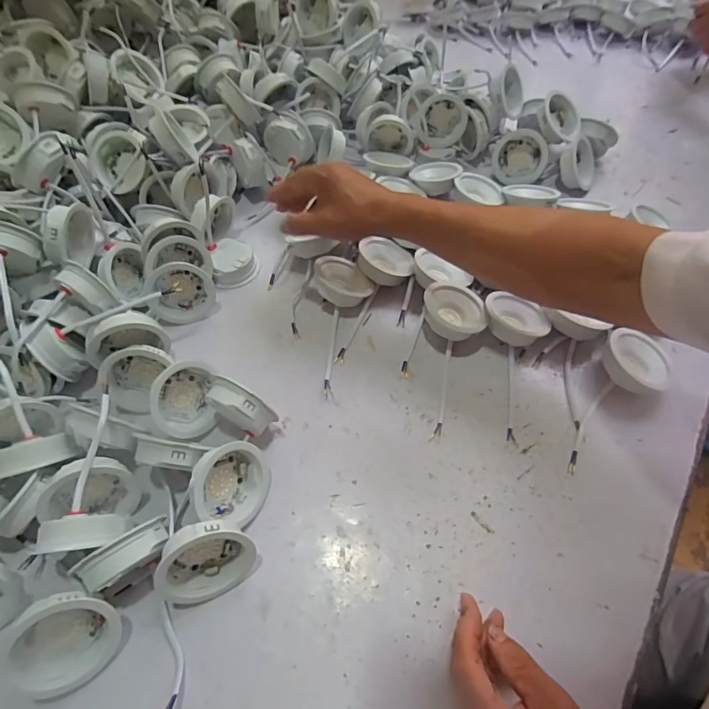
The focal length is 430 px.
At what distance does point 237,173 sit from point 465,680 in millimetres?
609

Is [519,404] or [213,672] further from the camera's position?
[519,404]

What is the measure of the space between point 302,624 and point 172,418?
21.5 centimetres

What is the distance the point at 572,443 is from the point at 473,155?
0.444 metres

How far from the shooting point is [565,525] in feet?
1.224

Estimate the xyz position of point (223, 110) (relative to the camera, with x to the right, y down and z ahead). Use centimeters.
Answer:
(-17.9, -33.2, 58.9)

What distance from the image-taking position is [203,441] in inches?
16.73

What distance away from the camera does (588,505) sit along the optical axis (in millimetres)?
381

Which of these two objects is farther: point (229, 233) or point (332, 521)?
point (229, 233)

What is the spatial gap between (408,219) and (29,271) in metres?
0.390

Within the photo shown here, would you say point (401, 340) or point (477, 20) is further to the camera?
point (477, 20)

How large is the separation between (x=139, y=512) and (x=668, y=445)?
49.4cm

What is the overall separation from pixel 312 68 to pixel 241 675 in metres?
0.736

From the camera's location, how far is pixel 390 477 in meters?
0.400

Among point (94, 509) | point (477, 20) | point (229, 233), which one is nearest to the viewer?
point (94, 509)

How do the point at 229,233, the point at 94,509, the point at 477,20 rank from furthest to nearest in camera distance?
the point at 477,20 → the point at 229,233 → the point at 94,509

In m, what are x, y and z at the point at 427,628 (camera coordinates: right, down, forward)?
(0.057, 0.213, 0.335)

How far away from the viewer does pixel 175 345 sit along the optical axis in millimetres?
480

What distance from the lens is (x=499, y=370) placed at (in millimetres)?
458

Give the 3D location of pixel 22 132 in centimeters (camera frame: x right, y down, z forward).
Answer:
(-39.6, -26.5, 51.5)

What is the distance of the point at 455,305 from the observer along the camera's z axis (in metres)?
0.473

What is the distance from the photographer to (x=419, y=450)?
16.15 inches

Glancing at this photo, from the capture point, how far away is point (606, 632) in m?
0.330
